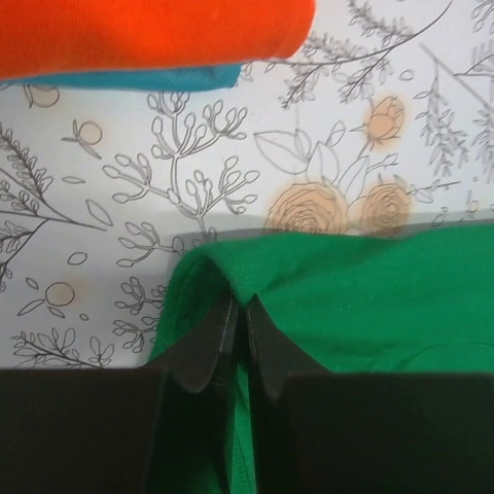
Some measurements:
(1) would 1.9 in of forward travel leave the gripper short of the green cloth @ (475, 297)
Answer yes or no.
Solution: No
(2) Is the gripper more to the left than the green cloth @ (475, 297) is? Answer yes or no.
Solution: Yes
